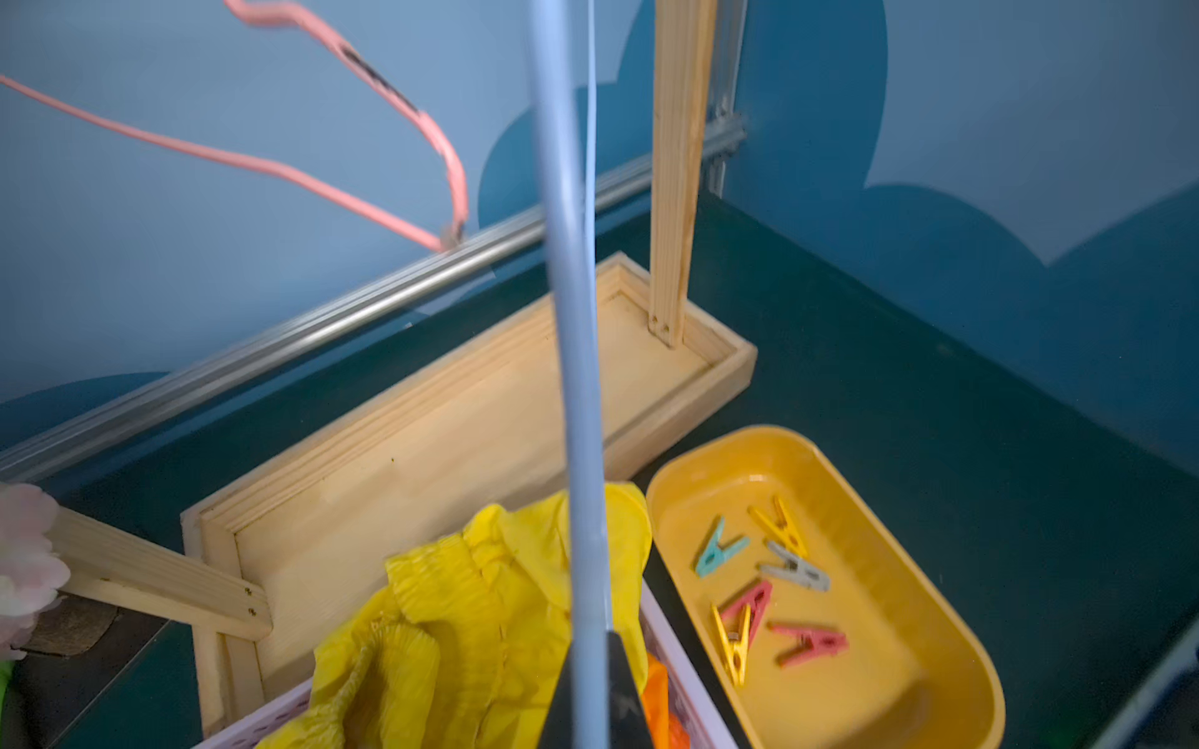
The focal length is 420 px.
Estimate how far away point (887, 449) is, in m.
0.421
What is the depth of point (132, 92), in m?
0.350
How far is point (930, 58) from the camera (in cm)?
42.7
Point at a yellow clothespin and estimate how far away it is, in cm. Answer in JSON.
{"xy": [780, 528], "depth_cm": 38.2}
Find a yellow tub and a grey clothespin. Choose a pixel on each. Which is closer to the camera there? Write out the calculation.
Yellow tub: pixel (909, 690), depth ≈ 31.0 cm
Grey clothespin: pixel (797, 570), depth ≈ 35.9 cm
Depths: 31.0 < 35.9
Closer: yellow tub
